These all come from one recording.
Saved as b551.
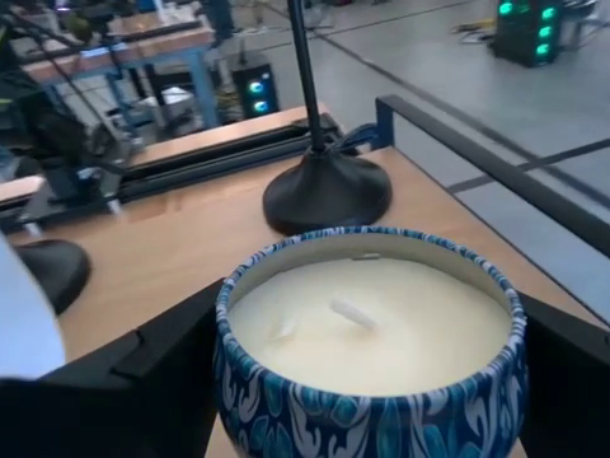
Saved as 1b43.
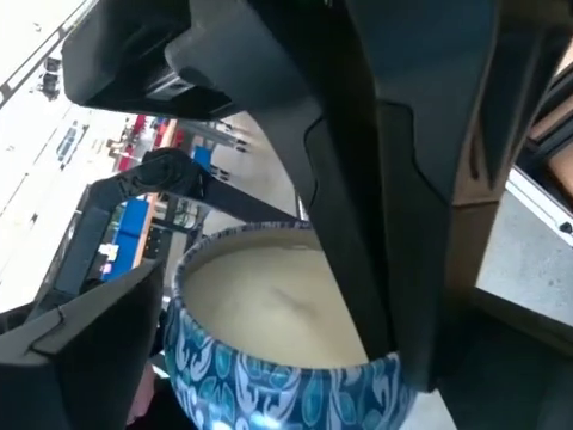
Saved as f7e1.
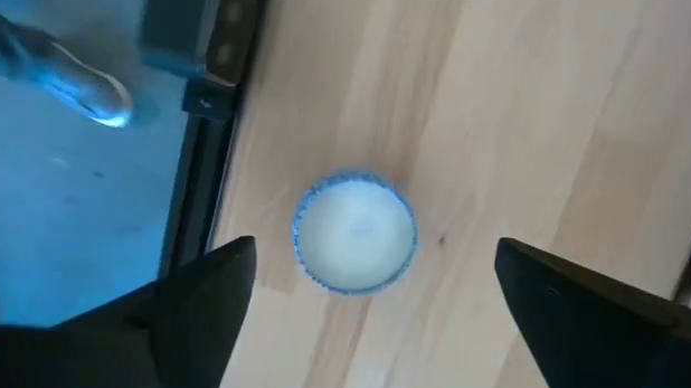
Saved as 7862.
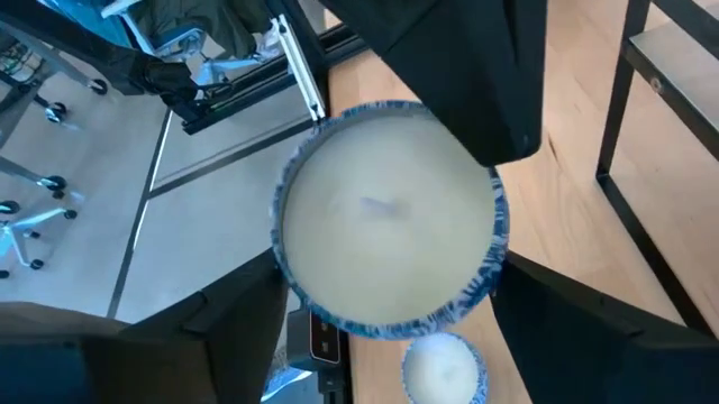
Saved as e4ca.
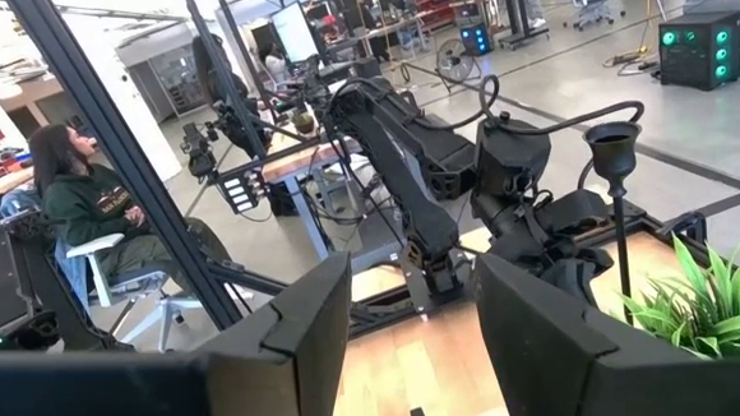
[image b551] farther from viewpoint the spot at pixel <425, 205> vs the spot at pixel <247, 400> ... The spot at pixel <425, 205>
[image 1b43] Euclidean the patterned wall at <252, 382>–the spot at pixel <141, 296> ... 36 mm
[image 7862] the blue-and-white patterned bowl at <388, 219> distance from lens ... 103 mm
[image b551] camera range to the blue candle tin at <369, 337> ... 81 mm
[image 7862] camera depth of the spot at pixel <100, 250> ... 2123 mm
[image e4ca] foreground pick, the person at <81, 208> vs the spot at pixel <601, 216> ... The spot at pixel <601, 216>
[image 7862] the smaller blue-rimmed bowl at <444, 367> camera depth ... 270 mm
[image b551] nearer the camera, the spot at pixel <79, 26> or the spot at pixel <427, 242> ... The spot at pixel <427, 242>
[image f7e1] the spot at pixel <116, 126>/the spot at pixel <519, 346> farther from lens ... The spot at pixel <519, 346>
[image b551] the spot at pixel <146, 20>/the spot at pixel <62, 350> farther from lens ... The spot at pixel <146, 20>
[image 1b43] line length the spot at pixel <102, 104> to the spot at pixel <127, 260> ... 3211 mm
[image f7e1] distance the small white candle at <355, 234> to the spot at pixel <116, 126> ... 139 mm
